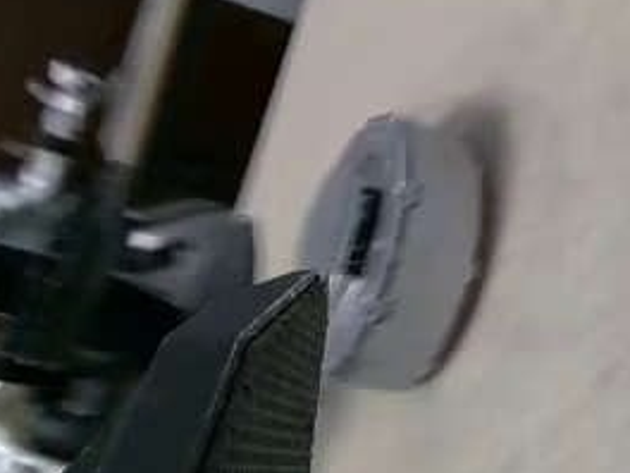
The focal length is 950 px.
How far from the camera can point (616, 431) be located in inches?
8.00

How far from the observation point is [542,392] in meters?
0.24

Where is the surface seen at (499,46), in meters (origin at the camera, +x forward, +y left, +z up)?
(0.311, -0.062, 0.064)

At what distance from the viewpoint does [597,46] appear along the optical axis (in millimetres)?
252

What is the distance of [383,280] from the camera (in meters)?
0.29

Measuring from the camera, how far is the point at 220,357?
0.08m

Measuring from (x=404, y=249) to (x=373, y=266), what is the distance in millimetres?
15

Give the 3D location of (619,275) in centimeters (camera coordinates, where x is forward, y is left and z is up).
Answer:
(21.7, -7.2, -0.9)

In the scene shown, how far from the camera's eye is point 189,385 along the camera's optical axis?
7.5cm

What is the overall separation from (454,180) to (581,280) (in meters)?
0.07

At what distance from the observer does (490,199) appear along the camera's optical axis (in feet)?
0.95

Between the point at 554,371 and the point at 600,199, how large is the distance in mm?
45

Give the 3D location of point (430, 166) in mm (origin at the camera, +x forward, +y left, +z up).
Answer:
(296, -37, 22)

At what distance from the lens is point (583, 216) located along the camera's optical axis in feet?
0.79

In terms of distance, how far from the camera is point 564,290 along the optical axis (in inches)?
9.47
